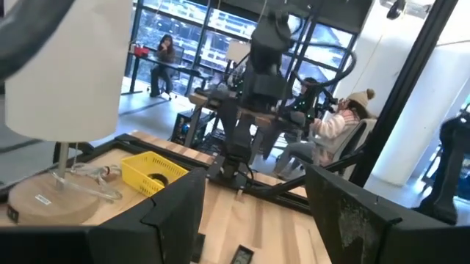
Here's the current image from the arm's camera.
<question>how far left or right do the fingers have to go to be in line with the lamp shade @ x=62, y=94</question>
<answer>Left by 0.266 meters.</answer>
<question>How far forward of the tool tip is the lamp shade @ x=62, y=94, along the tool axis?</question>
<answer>0.246 meters.</answer>
